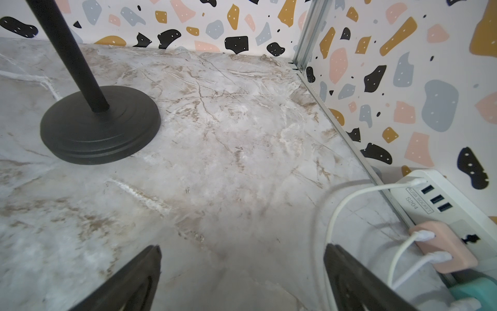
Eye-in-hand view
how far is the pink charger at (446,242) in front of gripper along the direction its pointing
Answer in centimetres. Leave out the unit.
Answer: 5.1
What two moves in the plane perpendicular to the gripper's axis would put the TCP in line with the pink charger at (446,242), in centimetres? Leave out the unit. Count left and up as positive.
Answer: [-18.9, -5.5]
